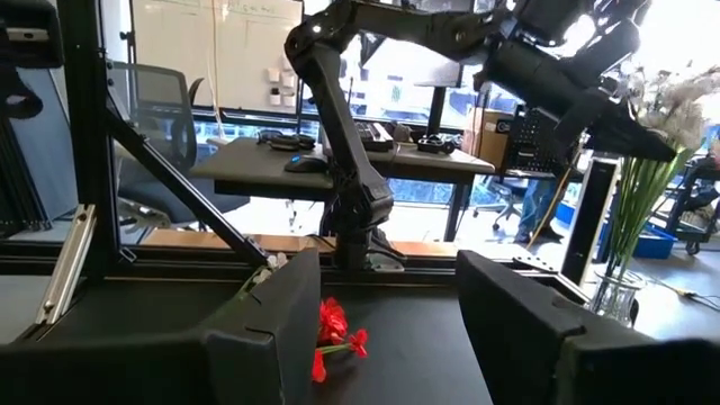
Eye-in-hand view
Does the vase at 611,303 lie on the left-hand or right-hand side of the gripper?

right

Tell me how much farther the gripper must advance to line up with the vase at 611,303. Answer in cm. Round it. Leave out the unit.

24

